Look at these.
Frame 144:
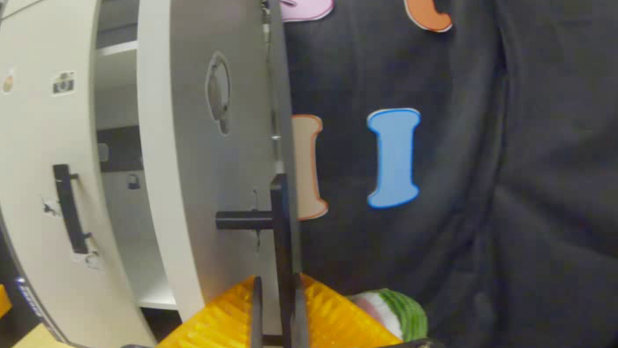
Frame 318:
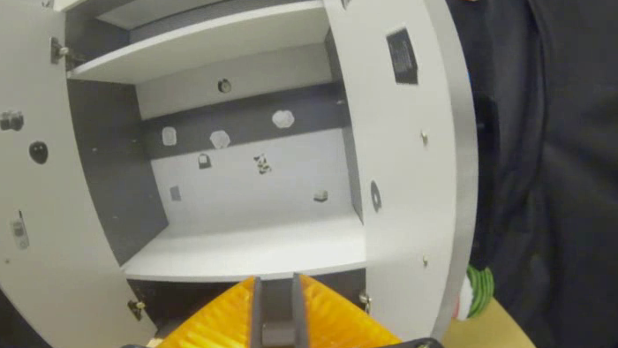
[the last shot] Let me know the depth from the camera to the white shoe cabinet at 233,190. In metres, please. The white shoe cabinet at 233,190 sits 0.571 m from the camera.
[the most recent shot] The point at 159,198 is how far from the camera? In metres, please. The camera is separated from the point at 159,198 by 0.557 m.
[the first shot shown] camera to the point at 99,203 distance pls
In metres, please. The distance between the lens and the point at 99,203 is 0.246 m.
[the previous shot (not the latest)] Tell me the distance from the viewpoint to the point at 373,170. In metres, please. Measured from the camera, the point at 373,170 is 0.622 m away.
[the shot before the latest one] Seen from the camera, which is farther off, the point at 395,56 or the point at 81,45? Of the pair the point at 395,56 and the point at 81,45, the one farther out is the point at 395,56.
